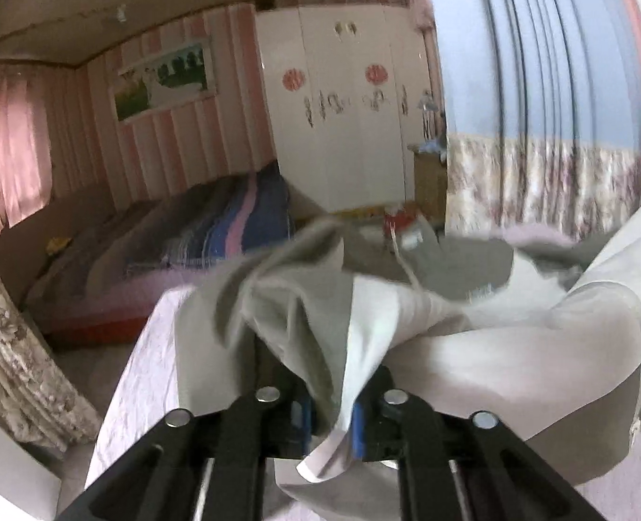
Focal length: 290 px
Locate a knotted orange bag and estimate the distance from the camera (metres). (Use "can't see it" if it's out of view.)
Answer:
can't see it
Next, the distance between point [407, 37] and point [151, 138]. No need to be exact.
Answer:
about 2.9 m
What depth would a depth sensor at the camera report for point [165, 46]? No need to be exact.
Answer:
about 2.2 m
